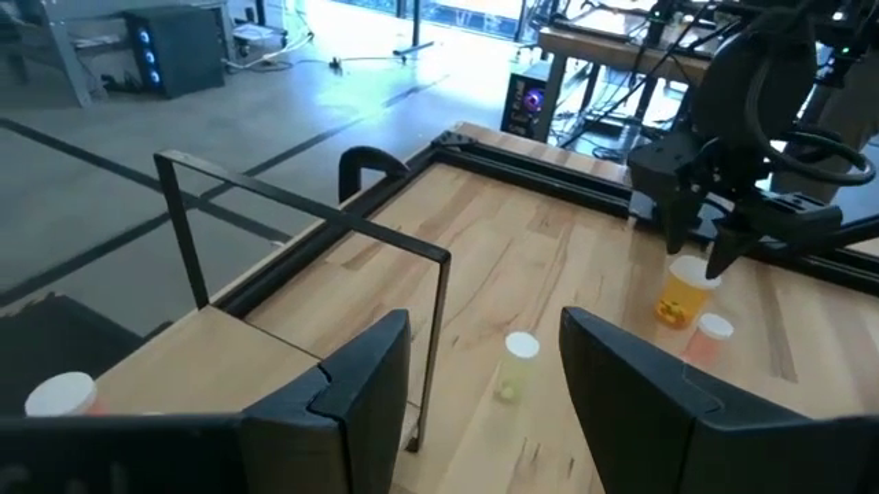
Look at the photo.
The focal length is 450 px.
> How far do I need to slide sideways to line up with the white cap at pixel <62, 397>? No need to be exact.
About 0.20 meters to the left.
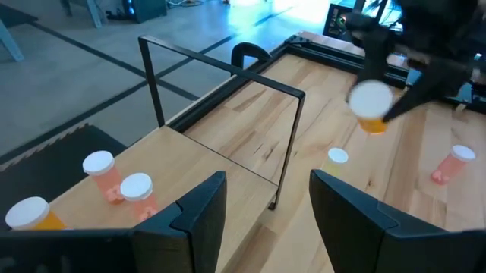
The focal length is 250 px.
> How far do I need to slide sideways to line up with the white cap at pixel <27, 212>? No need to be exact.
About 0.19 meters to the left.
